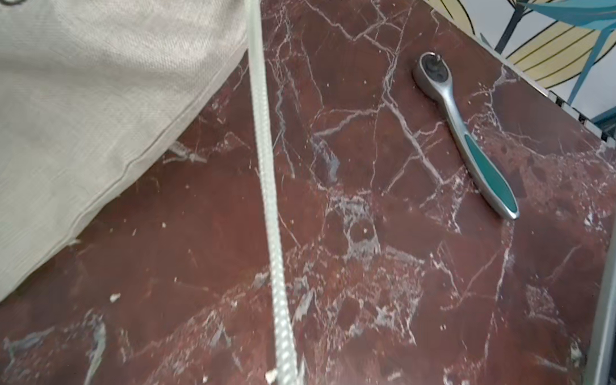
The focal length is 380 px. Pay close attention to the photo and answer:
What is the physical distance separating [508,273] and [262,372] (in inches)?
8.09

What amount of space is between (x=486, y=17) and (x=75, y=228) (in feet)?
1.509

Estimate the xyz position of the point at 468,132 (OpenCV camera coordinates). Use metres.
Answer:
(0.134, -0.046, 0.336)

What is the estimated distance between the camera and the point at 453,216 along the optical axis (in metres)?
0.308

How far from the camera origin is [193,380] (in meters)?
0.205

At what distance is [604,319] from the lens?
31.4 cm

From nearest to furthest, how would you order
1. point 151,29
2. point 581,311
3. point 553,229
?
point 151,29
point 581,311
point 553,229

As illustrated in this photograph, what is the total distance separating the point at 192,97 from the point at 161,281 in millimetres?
102

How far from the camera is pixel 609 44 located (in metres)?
0.416

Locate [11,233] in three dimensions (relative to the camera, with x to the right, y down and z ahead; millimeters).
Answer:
(-159, 21, 193)

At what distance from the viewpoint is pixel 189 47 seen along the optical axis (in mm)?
194

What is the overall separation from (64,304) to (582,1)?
503mm

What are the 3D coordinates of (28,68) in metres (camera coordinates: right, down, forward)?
(-0.135, -0.055, 0.180)

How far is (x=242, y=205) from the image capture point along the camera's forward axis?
0.840 ft

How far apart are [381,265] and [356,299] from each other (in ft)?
0.102

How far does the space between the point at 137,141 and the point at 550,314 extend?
316mm

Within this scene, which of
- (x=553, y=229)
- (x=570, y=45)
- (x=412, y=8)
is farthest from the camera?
(x=570, y=45)

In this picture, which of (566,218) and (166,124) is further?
(566,218)

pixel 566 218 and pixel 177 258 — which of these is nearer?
pixel 177 258

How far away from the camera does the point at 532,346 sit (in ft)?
0.932

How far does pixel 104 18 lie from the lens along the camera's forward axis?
0.172 meters

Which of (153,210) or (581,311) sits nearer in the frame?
(153,210)

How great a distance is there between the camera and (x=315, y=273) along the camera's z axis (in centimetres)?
25.3
